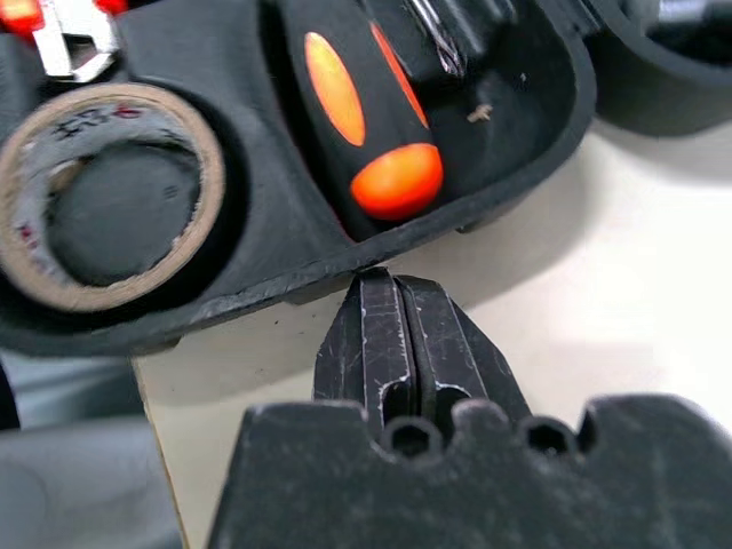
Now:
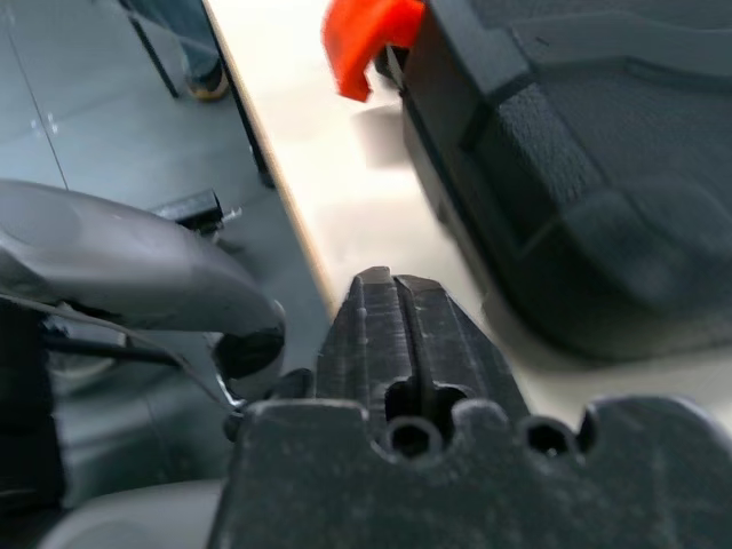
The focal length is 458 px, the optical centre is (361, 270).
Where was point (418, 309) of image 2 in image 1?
on the gripper
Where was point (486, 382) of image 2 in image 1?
on the gripper
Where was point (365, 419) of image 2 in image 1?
on the gripper
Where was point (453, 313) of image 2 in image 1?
on the gripper
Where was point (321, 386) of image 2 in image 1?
on the gripper
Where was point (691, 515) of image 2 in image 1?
on the gripper
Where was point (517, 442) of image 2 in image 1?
on the gripper
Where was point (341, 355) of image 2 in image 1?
on the gripper
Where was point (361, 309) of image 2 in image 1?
on the gripper
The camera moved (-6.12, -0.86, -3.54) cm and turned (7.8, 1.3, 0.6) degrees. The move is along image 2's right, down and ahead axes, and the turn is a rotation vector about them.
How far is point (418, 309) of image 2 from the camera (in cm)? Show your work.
Match in image 1: it moves with the camera, so can't triangulate
Estimated depth ≈ 8.2 cm
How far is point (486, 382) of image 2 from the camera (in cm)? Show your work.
Match in image 1: it moves with the camera, so can't triangulate
Estimated depth ≈ 6.5 cm
